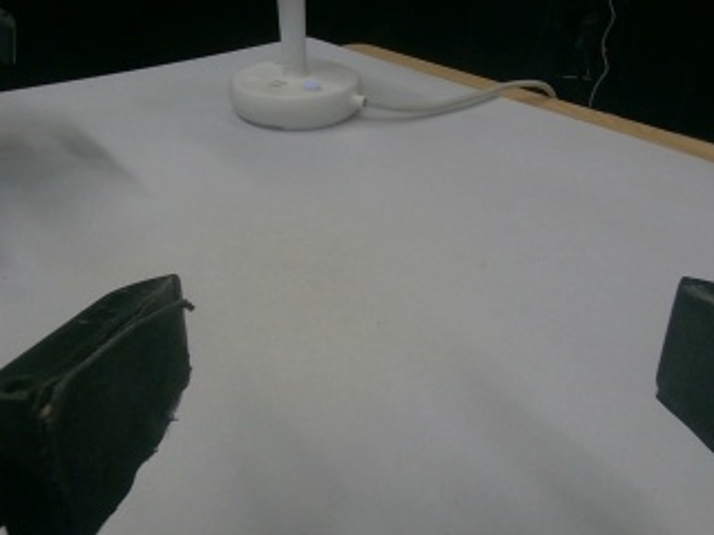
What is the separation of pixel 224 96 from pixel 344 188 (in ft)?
0.713

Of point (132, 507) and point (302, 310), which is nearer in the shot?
point (132, 507)

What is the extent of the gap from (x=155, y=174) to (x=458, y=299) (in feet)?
0.770

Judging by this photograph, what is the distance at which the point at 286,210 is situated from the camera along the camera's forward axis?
1.017 feet

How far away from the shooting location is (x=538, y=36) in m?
1.695

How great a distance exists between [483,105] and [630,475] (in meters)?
0.375

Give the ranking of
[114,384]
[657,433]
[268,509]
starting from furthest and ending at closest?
[657,433] > [268,509] > [114,384]

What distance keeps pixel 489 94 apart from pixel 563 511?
413 mm

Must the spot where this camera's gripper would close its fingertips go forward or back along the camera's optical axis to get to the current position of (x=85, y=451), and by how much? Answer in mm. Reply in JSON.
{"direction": "back", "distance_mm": 51}

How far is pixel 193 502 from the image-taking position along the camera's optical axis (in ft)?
0.534

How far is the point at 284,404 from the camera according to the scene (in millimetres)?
193

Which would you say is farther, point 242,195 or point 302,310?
point 242,195

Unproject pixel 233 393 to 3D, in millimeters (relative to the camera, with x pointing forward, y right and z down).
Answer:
(198, -50, 51)

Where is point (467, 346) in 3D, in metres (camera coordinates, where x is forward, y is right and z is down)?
(0.218, 0.050, 0.036)

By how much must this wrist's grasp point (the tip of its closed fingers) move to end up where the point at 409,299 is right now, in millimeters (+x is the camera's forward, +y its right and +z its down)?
(131, 14, 10)

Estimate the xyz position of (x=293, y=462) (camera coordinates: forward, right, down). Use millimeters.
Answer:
(174, -23, 70)

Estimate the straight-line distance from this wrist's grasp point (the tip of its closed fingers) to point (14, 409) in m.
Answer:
0.077

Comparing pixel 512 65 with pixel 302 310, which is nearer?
pixel 302 310

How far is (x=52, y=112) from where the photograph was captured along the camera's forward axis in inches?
17.27

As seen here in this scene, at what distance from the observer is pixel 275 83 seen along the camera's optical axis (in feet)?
1.362

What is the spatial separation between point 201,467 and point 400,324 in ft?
0.341

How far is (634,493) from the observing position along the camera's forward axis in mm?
163

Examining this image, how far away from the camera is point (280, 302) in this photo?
0.242 meters

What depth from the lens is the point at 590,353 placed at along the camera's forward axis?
0.214 m

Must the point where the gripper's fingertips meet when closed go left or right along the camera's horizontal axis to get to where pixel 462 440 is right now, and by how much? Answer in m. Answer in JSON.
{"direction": "right", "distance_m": 0.027}

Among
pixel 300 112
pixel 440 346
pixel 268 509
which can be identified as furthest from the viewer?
pixel 300 112

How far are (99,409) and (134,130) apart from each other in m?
0.399
